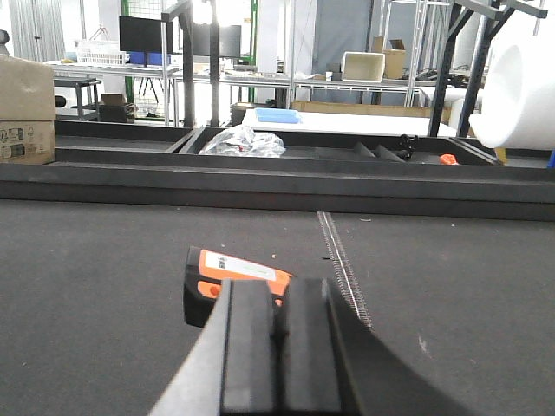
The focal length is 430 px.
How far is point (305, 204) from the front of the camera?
2.996 ft

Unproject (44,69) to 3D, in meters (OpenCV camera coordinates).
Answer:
(-0.569, -0.309, 1.064)

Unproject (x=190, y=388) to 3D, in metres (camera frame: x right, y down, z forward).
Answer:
(-0.016, 0.035, 0.079)

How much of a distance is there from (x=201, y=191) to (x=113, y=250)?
0.793 ft

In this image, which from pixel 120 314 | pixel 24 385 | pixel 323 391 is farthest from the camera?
pixel 120 314

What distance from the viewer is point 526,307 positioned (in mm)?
611

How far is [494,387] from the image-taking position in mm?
461

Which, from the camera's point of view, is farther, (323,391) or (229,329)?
(229,329)

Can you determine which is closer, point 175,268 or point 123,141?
point 175,268

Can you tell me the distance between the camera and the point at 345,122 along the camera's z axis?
2.338 m

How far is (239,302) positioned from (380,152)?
1.793 m

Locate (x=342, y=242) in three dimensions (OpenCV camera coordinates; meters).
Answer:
(0.121, 0.086, 0.777)

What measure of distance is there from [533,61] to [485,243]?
764 millimetres

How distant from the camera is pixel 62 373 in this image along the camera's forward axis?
0.453 metres

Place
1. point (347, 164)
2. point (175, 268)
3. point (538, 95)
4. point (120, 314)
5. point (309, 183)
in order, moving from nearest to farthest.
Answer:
point (120, 314) → point (175, 268) → point (309, 183) → point (347, 164) → point (538, 95)

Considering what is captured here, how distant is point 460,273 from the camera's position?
693 millimetres

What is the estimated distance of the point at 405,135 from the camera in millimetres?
1816

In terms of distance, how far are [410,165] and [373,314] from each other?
0.667 m

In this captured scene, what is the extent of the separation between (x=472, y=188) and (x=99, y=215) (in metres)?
0.758

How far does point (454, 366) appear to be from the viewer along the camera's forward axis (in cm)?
49.0

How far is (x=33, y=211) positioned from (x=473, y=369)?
80.4 cm

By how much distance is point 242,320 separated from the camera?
9.6 cm

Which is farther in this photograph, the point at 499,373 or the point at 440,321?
the point at 440,321
